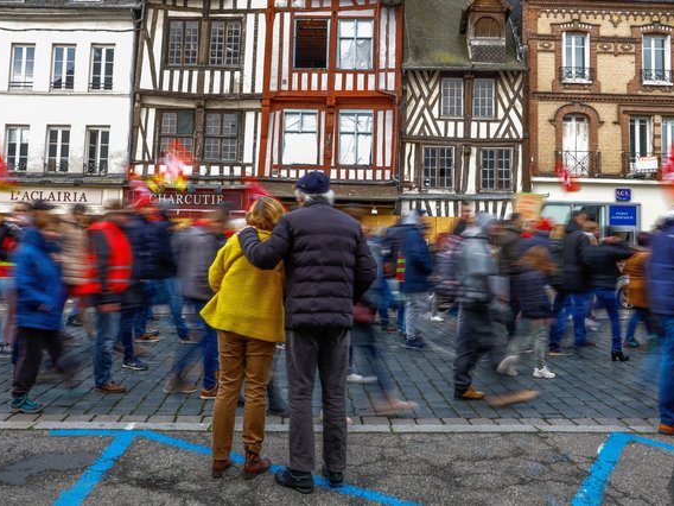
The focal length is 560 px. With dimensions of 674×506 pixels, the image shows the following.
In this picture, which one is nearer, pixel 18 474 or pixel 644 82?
pixel 18 474

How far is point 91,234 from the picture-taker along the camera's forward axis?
204 inches

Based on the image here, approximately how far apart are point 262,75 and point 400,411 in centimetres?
1610

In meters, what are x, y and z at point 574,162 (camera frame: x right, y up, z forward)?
(8.33, 3.18, 19.43)

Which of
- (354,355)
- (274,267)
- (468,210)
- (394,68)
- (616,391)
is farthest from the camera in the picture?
(394,68)

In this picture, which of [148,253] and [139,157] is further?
[139,157]

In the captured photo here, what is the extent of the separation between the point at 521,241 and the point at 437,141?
14149 millimetres

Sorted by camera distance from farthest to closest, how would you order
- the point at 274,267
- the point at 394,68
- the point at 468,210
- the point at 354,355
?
the point at 394,68, the point at 468,210, the point at 354,355, the point at 274,267

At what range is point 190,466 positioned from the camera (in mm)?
3547

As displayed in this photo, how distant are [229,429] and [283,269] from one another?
1022 mm

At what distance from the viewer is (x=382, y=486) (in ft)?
10.8

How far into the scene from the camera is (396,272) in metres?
8.19

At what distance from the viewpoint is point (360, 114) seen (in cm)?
1858

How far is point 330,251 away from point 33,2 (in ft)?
69.0

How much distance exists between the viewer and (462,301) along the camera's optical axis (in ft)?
16.4

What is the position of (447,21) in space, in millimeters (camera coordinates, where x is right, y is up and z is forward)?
(4278, 8894, 21480)

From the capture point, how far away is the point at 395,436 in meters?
4.12

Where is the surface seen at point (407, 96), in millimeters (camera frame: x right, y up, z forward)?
(2445, 5399, 19314)

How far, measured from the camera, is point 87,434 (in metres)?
4.07

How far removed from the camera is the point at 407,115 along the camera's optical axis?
19.3 m

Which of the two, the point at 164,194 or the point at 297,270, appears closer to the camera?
the point at 297,270

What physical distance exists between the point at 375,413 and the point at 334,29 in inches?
649

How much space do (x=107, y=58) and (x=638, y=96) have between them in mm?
18514
